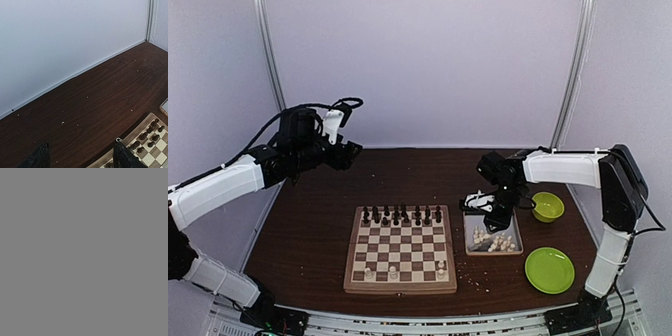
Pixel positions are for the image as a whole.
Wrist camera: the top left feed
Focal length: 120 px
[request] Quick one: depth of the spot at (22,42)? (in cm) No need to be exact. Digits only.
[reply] 37
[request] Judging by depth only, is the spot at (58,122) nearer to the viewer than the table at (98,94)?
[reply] yes
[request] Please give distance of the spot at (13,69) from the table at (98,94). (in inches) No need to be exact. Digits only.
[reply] 14
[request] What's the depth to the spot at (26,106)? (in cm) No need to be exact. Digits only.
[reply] 47
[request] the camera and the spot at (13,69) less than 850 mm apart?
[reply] yes
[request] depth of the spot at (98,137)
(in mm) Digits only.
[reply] 348
